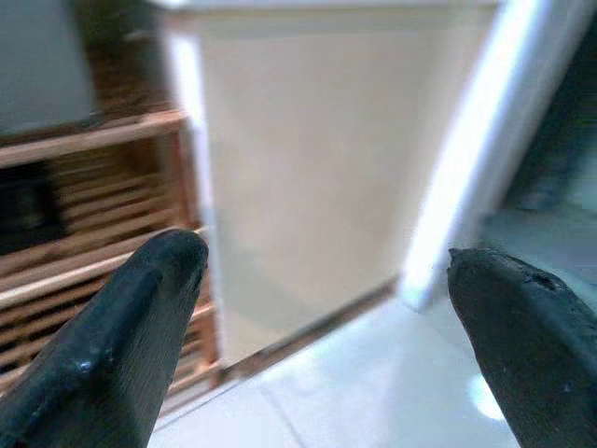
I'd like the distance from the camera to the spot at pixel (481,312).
Approximately 8.6 centimeters.
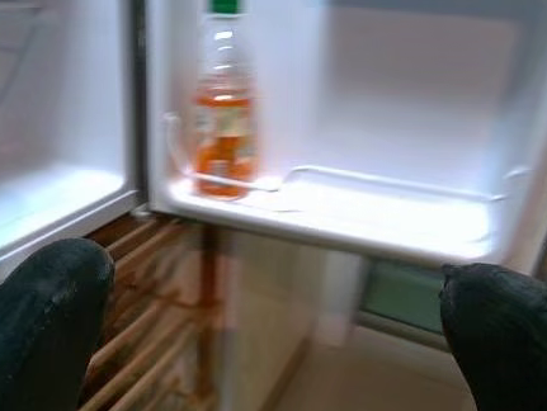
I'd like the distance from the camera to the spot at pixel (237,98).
Approximately 51.7 centimeters.
